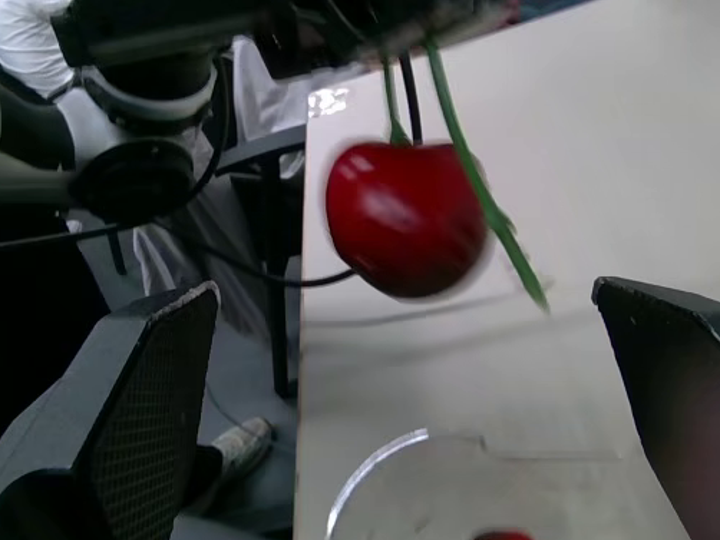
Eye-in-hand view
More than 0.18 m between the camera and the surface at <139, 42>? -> No
